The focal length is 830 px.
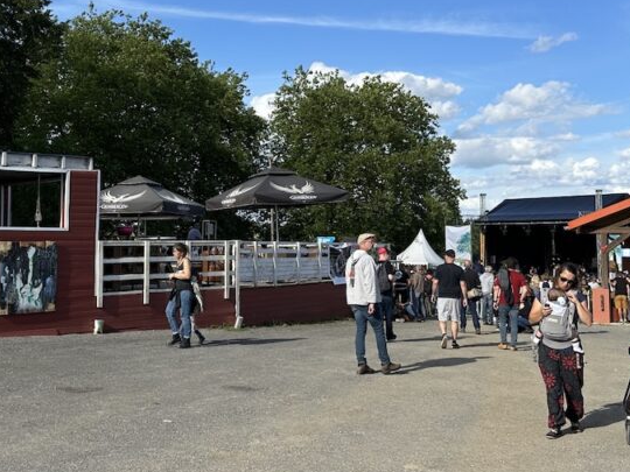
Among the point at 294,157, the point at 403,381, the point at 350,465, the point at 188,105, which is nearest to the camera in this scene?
the point at 350,465

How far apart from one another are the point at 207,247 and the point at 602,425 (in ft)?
38.3

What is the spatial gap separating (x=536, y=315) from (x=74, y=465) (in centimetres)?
434

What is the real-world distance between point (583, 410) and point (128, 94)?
34560 millimetres

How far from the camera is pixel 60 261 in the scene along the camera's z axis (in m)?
16.3

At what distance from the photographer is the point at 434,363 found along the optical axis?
42.3 ft

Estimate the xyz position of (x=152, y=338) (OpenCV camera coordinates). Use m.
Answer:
(-3.09, 1.93, 15.67)

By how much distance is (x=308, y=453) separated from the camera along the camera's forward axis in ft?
22.8

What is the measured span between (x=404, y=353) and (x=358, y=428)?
20.2ft

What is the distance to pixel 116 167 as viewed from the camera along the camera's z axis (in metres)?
38.5

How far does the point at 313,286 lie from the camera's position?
21724 millimetres

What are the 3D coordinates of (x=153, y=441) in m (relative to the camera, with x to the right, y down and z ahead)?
(-1.41, 1.78, 7.25)

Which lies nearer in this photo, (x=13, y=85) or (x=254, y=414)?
(x=254, y=414)

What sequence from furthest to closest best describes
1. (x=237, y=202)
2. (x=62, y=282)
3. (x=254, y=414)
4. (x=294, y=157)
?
(x=294, y=157) > (x=237, y=202) > (x=62, y=282) > (x=254, y=414)

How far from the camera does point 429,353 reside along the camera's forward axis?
14.1m

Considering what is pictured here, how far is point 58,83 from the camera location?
40.8 metres

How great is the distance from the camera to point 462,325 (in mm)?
18827

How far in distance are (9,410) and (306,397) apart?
3215 millimetres

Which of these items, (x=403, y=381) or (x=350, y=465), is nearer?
(x=350, y=465)

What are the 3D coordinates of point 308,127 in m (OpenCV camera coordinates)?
(-0.41, -6.57, 49.81)

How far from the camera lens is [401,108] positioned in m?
50.7

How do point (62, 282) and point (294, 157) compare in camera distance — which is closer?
point (62, 282)

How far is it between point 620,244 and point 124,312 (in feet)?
48.1
